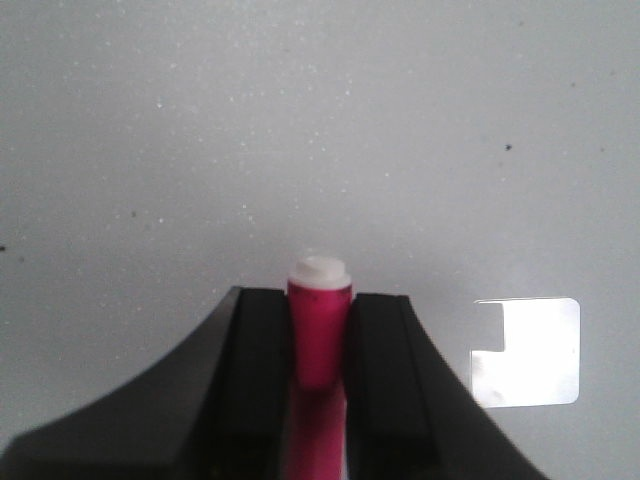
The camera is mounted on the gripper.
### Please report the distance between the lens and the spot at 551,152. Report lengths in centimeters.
12.8 cm.

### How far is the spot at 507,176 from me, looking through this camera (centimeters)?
12.9 cm.

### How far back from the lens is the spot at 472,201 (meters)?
0.129 m.

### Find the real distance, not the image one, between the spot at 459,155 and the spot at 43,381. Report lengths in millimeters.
124 mm.

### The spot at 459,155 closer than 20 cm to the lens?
Yep.

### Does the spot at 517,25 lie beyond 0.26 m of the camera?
Nope.

